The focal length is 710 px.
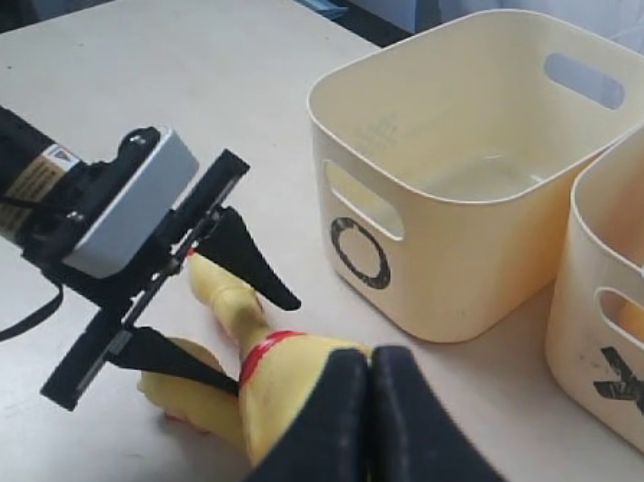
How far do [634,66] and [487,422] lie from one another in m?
0.290

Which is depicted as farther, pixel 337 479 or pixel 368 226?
pixel 368 226

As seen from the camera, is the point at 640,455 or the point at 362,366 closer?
the point at 362,366

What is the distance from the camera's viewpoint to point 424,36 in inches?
21.88

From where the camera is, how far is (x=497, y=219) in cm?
40.9

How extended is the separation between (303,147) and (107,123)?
201 mm

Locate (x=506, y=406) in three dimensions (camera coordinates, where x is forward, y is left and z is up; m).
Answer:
(0.468, -0.122, -0.109)

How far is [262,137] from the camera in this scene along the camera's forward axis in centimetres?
70.1

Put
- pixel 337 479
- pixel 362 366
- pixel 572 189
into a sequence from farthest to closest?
pixel 572 189 → pixel 362 366 → pixel 337 479

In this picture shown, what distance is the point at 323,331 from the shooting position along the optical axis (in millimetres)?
518

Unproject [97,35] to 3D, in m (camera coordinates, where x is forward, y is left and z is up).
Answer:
(0.862, 0.267, 0.246)

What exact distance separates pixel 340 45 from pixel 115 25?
10.96 inches

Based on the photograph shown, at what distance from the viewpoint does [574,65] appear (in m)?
0.609

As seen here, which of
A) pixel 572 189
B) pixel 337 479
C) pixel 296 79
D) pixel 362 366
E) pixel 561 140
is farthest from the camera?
pixel 296 79

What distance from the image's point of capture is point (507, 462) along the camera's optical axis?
43.9 centimetres

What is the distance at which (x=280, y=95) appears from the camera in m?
0.758

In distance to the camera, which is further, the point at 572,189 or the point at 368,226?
the point at 368,226

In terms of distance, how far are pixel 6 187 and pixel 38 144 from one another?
2.5 cm

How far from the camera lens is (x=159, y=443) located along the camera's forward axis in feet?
1.495

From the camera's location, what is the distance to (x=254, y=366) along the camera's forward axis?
379 mm

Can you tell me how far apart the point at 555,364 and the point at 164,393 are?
250 millimetres

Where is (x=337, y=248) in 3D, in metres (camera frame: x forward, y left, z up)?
(0.527, -0.012, -0.005)

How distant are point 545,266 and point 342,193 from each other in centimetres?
15.6
